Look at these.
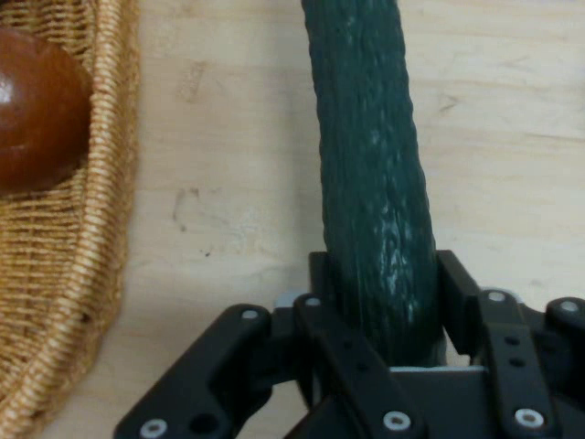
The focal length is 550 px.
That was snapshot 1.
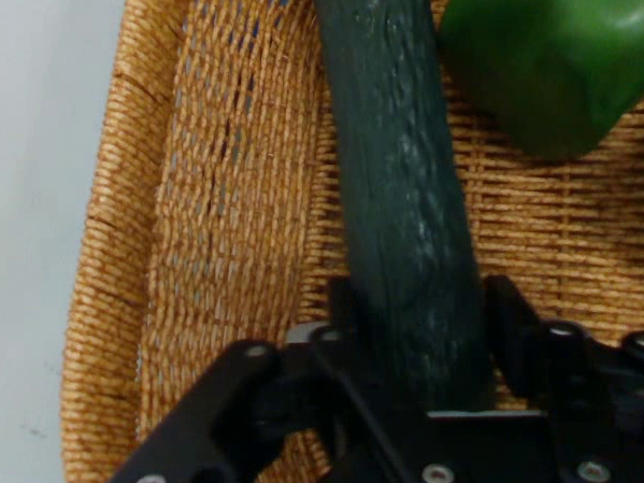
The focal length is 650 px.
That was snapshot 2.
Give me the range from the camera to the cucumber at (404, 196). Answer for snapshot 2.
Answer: 17.1 cm
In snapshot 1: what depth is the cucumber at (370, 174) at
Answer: 16.9 cm
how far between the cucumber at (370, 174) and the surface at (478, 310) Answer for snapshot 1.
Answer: 5.2 cm
